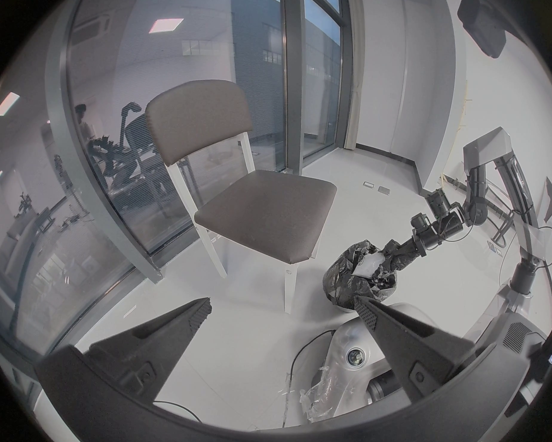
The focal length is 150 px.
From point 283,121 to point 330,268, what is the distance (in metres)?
1.314

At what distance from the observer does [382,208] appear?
3.785 feet

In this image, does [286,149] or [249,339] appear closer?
[249,339]

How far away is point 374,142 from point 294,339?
117.09 inches

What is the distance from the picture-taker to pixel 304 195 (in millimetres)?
478

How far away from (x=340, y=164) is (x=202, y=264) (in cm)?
188.5

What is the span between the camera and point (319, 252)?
850mm

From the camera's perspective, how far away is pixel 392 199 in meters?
1.252

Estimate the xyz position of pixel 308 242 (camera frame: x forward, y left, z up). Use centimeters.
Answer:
(34.3, -7.2, -4.9)

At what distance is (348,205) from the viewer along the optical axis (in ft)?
3.894

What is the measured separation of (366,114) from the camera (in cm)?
200.6

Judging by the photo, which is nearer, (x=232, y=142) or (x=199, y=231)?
(x=199, y=231)

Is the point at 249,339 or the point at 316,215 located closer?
the point at 316,215

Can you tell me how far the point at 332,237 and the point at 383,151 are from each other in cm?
237.3

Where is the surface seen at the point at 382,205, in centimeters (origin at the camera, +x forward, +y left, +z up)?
(118.4, -92.7, 14.3)

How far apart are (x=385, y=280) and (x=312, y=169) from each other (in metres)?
1.468

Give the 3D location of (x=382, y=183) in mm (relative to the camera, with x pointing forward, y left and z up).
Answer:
(1480, -1169, 418)

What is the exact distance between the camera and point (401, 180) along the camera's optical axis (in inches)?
62.12

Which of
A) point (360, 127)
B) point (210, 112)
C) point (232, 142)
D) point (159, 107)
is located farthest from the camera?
point (360, 127)

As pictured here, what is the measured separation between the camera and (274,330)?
557 mm

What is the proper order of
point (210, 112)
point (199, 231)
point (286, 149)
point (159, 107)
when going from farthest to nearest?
point (286, 149)
point (199, 231)
point (210, 112)
point (159, 107)

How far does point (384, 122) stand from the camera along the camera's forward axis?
192.7 cm

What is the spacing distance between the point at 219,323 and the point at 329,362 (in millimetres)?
474
